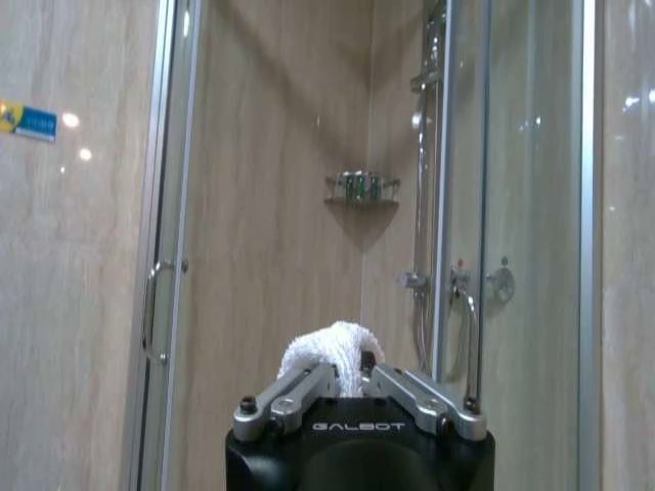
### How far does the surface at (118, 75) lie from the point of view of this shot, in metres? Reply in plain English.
That's 1.029m.

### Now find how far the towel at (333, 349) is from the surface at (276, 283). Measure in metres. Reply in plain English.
1.108m or so.

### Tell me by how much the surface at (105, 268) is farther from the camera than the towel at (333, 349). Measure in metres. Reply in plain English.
0.805m behind.

